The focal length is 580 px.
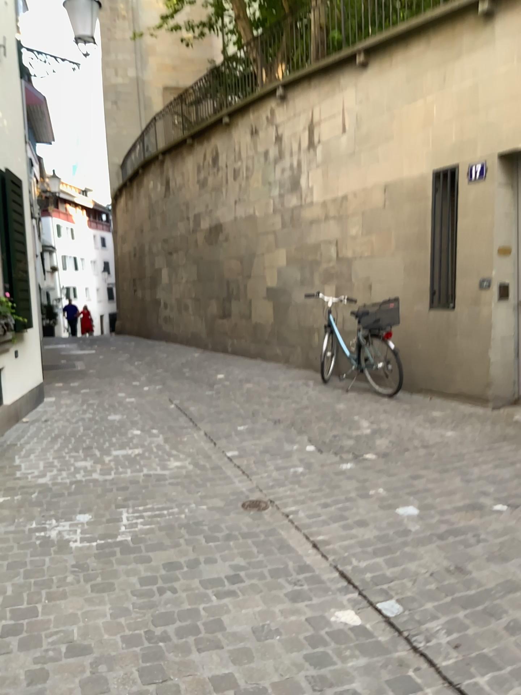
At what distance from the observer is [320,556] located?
2.90 metres

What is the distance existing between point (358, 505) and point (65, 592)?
1776 mm

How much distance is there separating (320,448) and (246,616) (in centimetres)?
230

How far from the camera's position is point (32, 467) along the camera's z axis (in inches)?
164

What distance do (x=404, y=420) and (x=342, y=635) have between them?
294 cm

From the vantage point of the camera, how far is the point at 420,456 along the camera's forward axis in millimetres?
4184

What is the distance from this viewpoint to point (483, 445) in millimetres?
4262

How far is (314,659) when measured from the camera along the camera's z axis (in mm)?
2139

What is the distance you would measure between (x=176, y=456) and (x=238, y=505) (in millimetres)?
1108

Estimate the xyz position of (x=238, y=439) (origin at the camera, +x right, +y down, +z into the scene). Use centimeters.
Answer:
(-17, 85, 495)

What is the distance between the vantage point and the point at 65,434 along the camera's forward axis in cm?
497

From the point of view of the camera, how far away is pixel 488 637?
7.19ft

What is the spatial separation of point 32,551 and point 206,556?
0.87 metres

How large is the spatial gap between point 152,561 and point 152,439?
2.19 m

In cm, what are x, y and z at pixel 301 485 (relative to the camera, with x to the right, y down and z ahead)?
(28, 99, 395)

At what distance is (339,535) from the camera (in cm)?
314

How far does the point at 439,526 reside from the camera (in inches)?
125

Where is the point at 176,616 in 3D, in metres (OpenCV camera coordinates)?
(-0.33, 1.11, 2.34)
